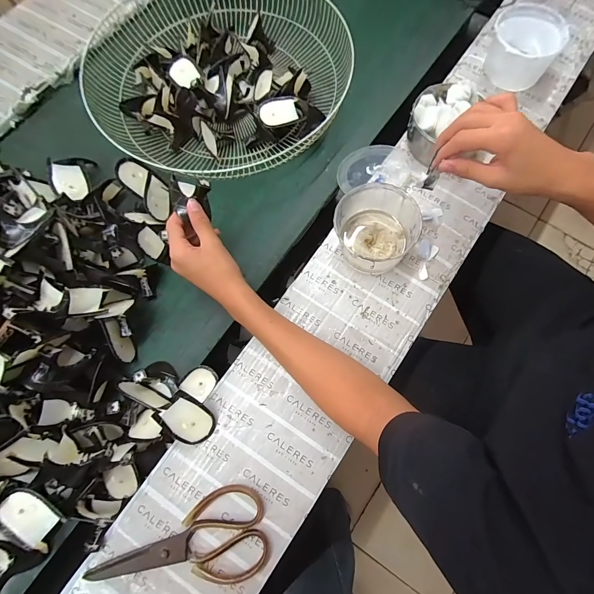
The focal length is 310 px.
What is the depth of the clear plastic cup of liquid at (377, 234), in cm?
45.0
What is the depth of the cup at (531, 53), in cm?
53.4
